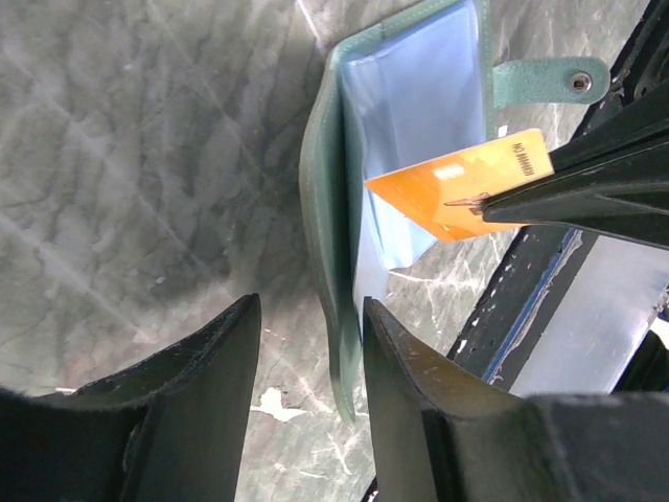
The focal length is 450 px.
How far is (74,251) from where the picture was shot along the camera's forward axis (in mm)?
124

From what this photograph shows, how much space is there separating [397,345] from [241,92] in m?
0.090

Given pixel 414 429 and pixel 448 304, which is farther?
pixel 448 304

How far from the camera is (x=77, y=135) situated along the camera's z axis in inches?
4.50

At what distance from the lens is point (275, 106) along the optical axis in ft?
0.481

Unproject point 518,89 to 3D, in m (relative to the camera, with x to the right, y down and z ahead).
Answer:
(0.085, -0.074, 0.207)

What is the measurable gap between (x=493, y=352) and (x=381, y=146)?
0.218 m

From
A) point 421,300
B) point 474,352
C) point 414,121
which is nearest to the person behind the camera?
point 414,121

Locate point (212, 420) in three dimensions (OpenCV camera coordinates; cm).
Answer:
(-2.3, 3.2, 8.5)

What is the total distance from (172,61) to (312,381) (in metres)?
0.151

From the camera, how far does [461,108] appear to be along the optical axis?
197 mm

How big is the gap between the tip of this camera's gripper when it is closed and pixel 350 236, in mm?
34

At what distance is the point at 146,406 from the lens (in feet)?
0.197

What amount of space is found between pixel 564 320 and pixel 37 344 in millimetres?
406

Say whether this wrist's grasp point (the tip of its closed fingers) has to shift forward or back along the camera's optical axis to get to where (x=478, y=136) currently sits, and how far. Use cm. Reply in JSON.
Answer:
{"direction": "forward", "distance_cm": 6.1}

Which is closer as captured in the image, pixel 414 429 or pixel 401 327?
pixel 414 429

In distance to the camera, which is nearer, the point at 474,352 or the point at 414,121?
the point at 414,121

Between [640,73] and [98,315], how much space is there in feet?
1.130

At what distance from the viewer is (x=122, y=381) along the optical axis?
7.8cm

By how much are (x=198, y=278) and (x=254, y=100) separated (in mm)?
62

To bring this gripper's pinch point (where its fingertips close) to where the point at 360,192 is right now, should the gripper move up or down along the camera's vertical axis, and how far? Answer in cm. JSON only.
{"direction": "up", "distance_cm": 4.0}

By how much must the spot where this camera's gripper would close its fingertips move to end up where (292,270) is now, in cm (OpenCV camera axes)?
(-0.9, -1.1, 3.0)

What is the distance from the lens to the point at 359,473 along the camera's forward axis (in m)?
0.281

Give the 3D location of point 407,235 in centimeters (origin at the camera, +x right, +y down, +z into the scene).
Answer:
(3.3, -0.7, 20.7)

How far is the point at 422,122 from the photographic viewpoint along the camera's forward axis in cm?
18.7

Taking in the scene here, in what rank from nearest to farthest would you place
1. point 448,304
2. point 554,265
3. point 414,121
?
1. point 414,121
2. point 448,304
3. point 554,265

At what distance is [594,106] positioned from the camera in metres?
0.292
